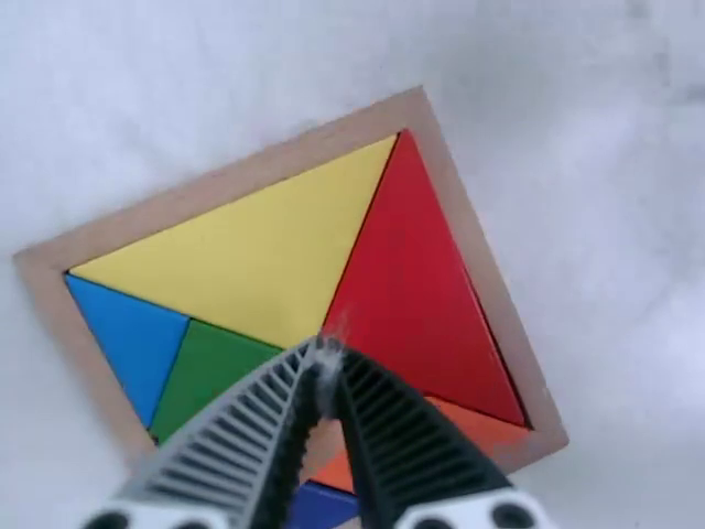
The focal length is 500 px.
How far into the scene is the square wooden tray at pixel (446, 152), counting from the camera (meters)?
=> 0.148 meters
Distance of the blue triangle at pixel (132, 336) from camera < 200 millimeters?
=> yes
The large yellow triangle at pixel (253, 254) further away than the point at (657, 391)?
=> no
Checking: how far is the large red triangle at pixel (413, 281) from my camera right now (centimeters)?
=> 14.7 centimeters
